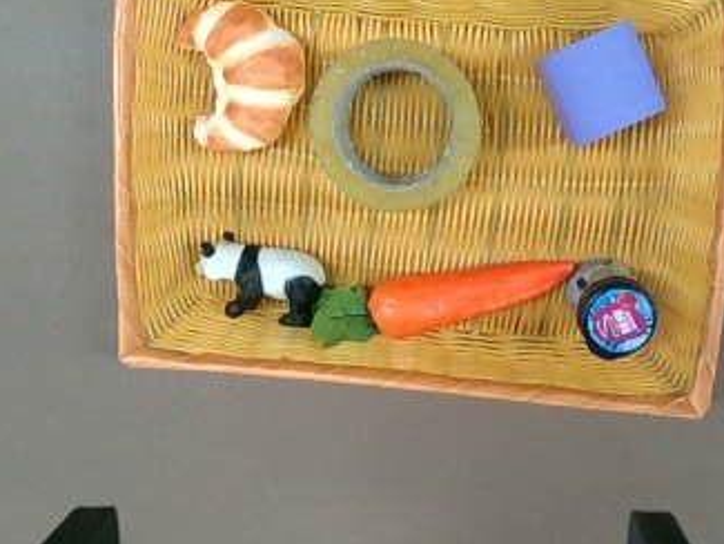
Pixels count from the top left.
Input: At the same distance, could all of the tape be captured in a frame sized to just contain the yellow tray at (647,195)?
Output: Yes
Input: Suppose the robot's fingers can barely span the tape. Would they span the yellow tray at (647,195)?
Output: No
